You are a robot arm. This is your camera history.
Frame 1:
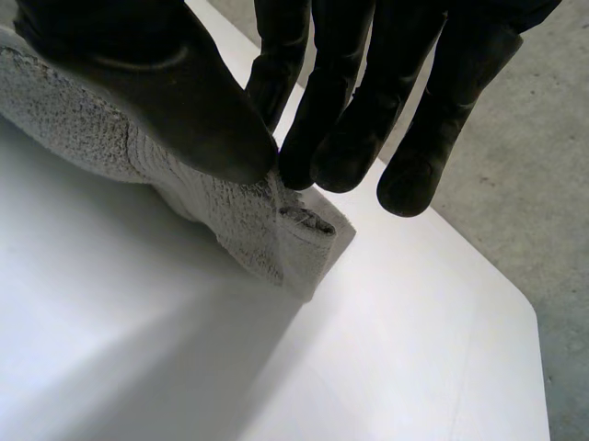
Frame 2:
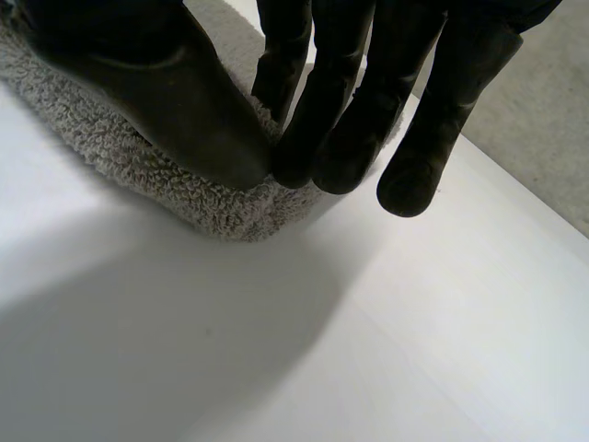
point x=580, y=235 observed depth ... 0.554 meters
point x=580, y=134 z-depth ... 0.529 meters
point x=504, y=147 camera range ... 0.585 meters
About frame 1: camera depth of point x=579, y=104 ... 0.580 meters
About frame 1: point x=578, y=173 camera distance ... 0.606 meters
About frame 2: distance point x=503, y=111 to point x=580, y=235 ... 0.225 meters
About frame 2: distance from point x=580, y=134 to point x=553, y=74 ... 0.098 meters
